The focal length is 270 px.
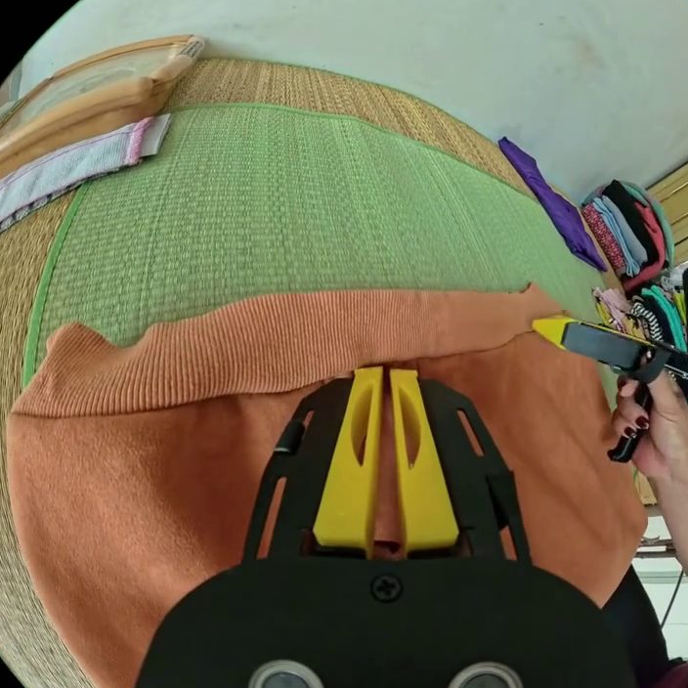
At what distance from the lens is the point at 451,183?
58.7cm

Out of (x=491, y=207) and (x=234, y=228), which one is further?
(x=491, y=207)

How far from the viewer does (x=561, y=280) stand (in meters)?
0.652

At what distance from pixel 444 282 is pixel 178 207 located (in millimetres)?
403

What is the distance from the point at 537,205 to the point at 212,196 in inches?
43.84

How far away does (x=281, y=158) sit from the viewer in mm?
407

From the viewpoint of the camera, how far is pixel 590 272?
0.874 meters

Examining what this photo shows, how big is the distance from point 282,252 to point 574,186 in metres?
2.108

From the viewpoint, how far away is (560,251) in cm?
75.7

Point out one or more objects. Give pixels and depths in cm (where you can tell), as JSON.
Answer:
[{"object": "purple cloth", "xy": [550, 207], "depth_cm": 86.2}, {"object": "green woven mat", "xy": [284, 197], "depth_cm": 37.3}, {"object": "pale folded cloth", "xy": [50, 176]}, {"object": "brown long sleeve", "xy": [159, 470]}]

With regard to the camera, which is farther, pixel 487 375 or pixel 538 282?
pixel 538 282

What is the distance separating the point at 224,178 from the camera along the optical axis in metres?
0.351

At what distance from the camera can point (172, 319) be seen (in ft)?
0.840

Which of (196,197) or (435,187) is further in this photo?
(435,187)

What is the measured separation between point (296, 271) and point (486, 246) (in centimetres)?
42.6

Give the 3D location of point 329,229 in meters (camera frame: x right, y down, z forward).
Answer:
(-0.023, -0.163, 0.378)

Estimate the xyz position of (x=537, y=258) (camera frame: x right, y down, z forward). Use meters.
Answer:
(0.529, -0.260, 0.630)

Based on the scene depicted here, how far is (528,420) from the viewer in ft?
0.998
